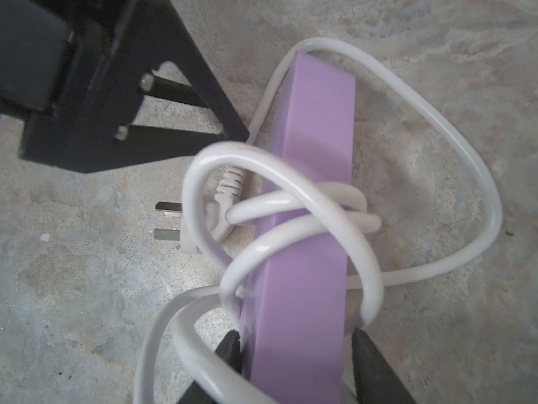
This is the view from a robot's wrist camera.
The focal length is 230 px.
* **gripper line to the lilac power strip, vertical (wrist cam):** Up by 2.3 cm
